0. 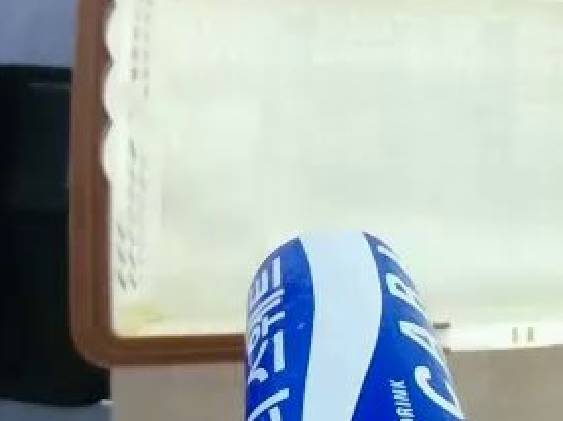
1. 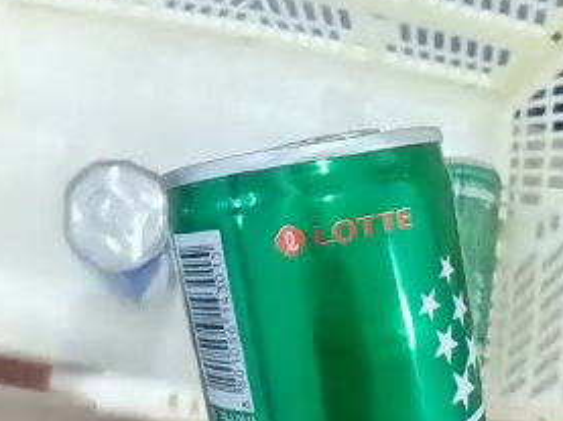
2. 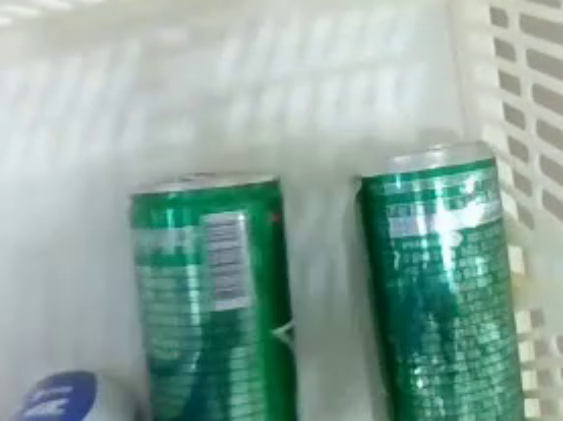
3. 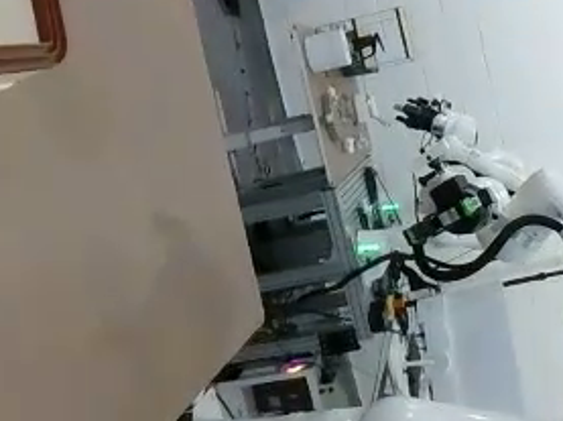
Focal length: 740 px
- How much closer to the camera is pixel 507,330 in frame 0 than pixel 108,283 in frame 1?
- 0.137m
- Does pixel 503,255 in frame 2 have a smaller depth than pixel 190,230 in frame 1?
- nope
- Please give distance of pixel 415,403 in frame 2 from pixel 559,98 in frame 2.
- approx. 0.112m
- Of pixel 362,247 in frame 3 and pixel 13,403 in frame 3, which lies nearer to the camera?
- pixel 13,403 in frame 3
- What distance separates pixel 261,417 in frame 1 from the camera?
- approx. 0.110m
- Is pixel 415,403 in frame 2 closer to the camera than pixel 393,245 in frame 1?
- nope
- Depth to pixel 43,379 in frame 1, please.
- approx. 0.238m
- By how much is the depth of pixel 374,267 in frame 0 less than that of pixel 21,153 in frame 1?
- 0.285m
